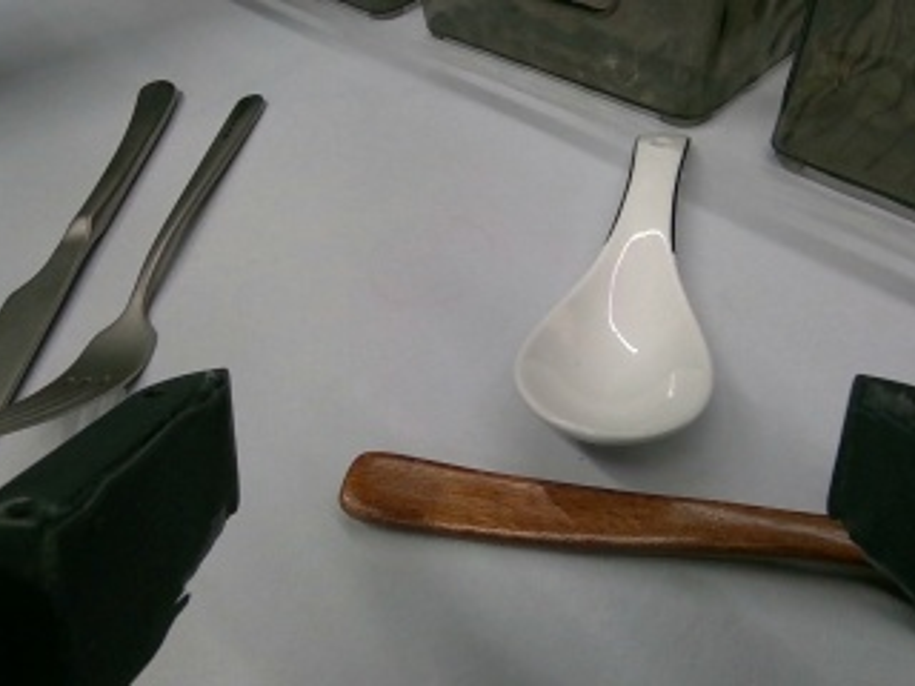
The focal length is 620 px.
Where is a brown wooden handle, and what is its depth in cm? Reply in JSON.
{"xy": [404, 493], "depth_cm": 13.5}
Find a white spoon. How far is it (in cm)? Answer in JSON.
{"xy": [613, 367], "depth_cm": 14.1}
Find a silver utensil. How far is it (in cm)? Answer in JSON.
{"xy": [112, 361], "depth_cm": 18.0}
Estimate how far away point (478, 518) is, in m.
0.130
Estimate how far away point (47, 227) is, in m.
0.234
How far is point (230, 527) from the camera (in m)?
0.141
